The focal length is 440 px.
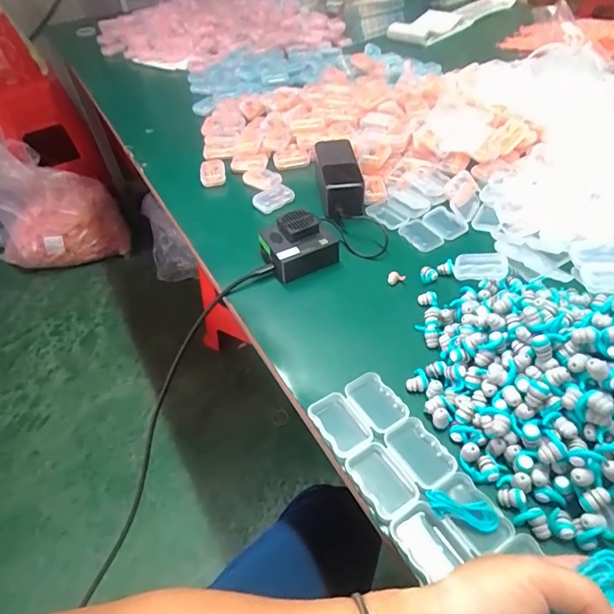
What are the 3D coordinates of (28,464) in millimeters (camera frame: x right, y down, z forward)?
(-752, 424, 1198)

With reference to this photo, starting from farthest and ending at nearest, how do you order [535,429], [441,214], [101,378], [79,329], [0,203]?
[0,203]
[79,329]
[101,378]
[441,214]
[535,429]

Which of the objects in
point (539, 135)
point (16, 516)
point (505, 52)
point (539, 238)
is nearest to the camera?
point (539, 238)

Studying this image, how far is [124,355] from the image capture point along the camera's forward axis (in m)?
1.415

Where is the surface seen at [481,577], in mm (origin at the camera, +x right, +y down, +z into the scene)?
(90, 139, 231)

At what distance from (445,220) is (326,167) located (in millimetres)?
174

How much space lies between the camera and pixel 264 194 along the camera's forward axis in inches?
24.43

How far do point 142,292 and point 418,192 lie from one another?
1.243 m

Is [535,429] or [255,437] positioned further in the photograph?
[255,437]

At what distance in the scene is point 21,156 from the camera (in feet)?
5.772

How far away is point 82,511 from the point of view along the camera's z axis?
1.093m

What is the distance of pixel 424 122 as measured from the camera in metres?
0.669

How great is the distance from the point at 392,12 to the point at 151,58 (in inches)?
24.15

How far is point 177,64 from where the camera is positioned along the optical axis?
1.014 metres

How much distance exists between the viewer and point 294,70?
2.865 feet

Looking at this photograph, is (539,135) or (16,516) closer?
(539,135)

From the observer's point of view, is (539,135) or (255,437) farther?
(255,437)

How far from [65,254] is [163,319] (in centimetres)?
54.0

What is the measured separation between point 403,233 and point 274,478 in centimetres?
76.2

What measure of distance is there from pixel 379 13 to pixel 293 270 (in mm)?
857

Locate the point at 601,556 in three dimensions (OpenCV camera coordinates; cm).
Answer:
(16.7, 14.1, 25.4)

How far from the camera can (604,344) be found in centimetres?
34.1

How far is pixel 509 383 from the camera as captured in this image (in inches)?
14.31
